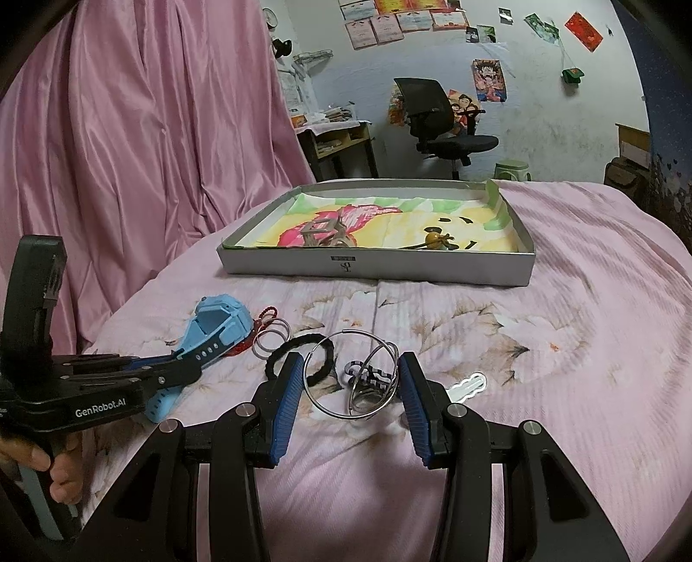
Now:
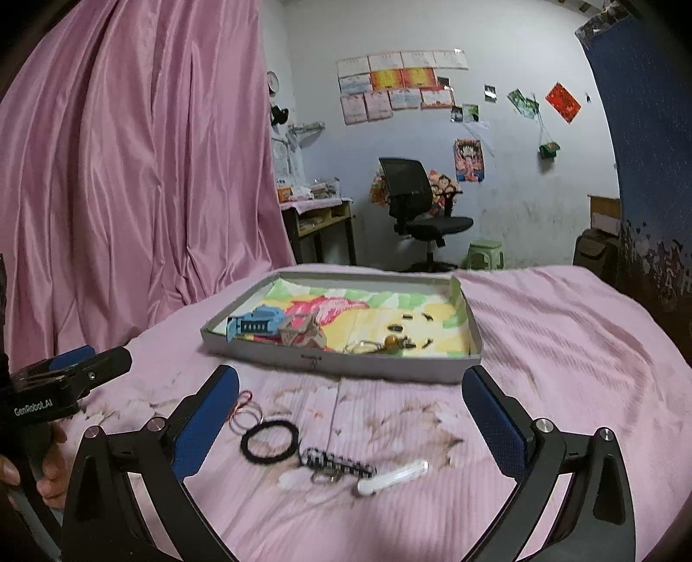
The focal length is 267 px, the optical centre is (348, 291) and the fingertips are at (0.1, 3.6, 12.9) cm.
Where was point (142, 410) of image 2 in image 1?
[158, 349]
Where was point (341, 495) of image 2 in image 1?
[388, 425]
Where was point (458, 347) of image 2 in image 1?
[505, 248]
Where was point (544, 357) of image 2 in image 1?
[596, 265]
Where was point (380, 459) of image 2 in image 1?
[436, 372]
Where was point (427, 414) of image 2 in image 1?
[485, 316]
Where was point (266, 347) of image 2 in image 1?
[290, 252]
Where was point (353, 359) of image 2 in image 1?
[392, 255]
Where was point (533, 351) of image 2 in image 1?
[584, 257]
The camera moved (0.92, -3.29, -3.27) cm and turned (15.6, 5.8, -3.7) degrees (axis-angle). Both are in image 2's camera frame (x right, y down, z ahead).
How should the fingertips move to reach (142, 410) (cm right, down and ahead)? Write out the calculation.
In image 1: (158, 349)
Lens distortion: too large to triangulate
Depth by eye ≈ 17.9 cm
Right of the camera ≈ -19.7 cm
Down from the camera ≈ 11.4 cm
Offset = (right, down, depth) − fingertips = (-19.7, 11.4, 17.9) − (0.1, 3.6, 12.9) = (-19.8, 7.8, 5.0) cm
Is that point where the fingertips would close? no
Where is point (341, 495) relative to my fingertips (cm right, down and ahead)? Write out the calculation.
In image 1: (388, 425)
Lens distortion: too large to triangulate
Depth by eye ≈ 13.6 cm
Right of the camera ≈ -0.4 cm
Down from the camera ≈ 13.3 cm
Offset = (right, down, depth) − fingertips = (-0.4, 13.3, 13.6) − (0.1, 3.6, 12.9) = (-0.5, 9.7, 0.7) cm
Is that point where the fingertips would close? no
